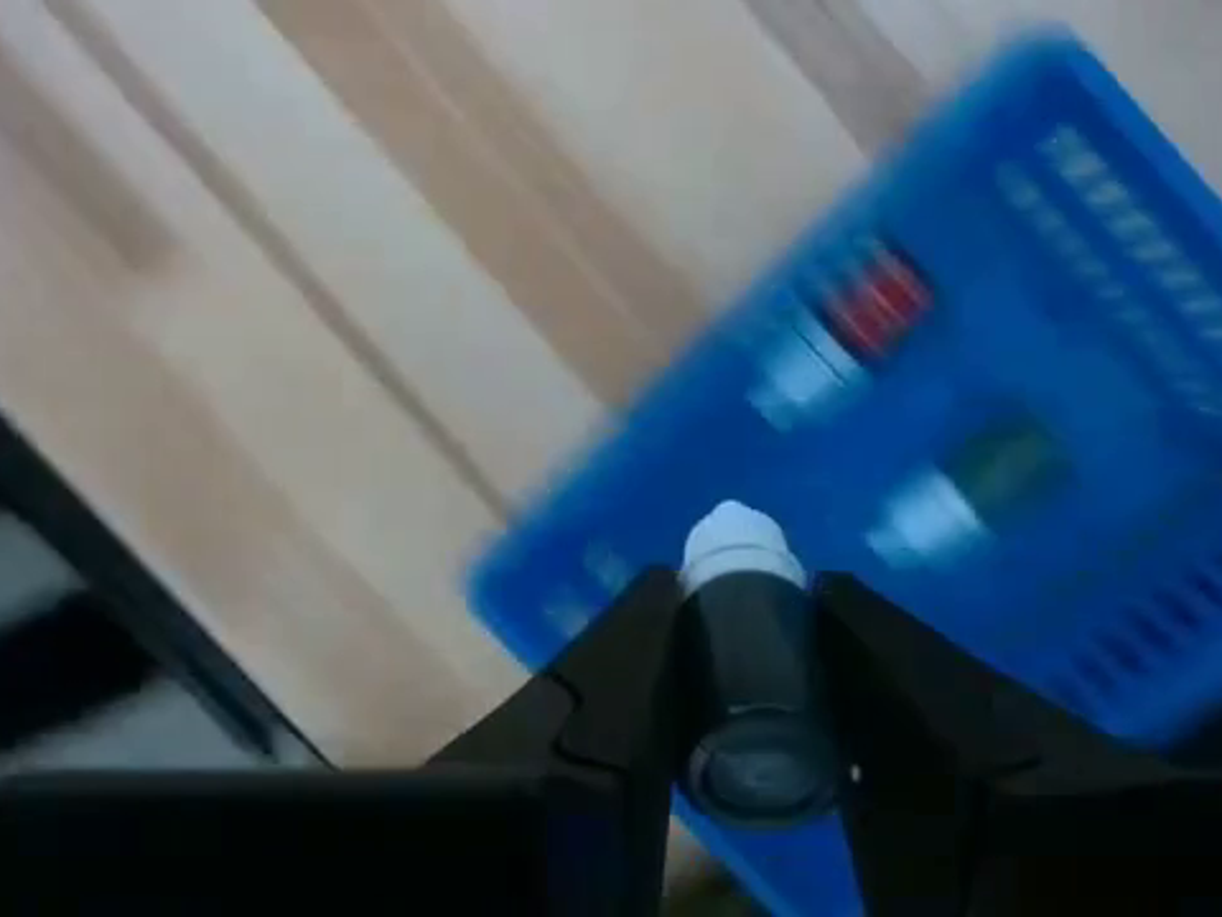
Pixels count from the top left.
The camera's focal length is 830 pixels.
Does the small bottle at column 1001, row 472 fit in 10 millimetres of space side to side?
no

